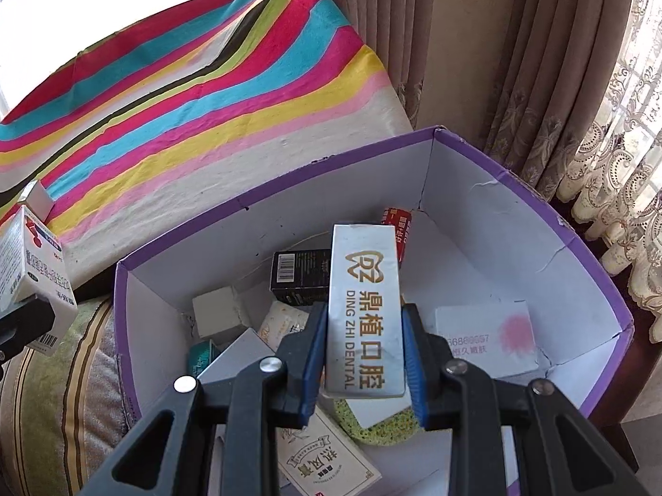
Operator: Does the tall silver dental box at pixel (365, 309) have a width above 1 cm?
Robot: yes
Operator: Is the purple-rimmed box at pixel (508, 181) to the left or right of the tall silver dental box at pixel (365, 309) in the image?
Robot: right
Operator: Is the purple-rimmed box at pixel (508, 181) positioned nearer to the camera than the tall silver dental box at pixel (365, 309), or farther away from it? Answer with closer or farther.
Robot: farther
Operator: Up or down: where is the purple-rimmed box at pixel (508, 181) in the image relative to the tall silver dental box at pixel (365, 309)?
Robot: up
